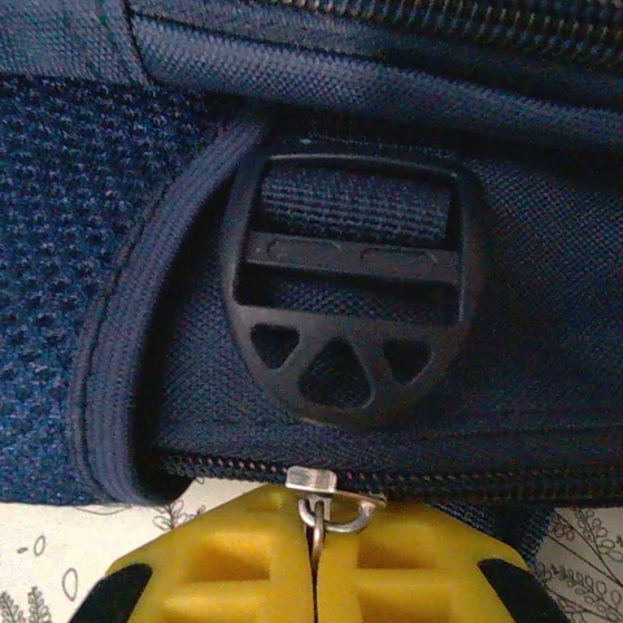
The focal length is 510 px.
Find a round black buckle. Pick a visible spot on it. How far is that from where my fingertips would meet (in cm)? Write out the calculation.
Where the fingertips would meet: pixel (313, 504), depth ≈ 9.3 cm
Round black buckle: pixel (452, 266), depth ≈ 6.6 cm
Forward = object depth - fingertip depth = 6.6 - 9.3 = -2.7 cm
Right of the fingertips ≈ 1.8 cm
Down from the fingertips ≈ -4.1 cm
Total distance = sqrt(forward^2 + right^2 + down^2) = sqrt((-2.7)^2 + 1.8^2 + (-4.1)^2) = 5.2 cm
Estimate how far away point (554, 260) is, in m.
0.070
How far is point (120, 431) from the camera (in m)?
0.068
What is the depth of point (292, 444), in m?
0.068
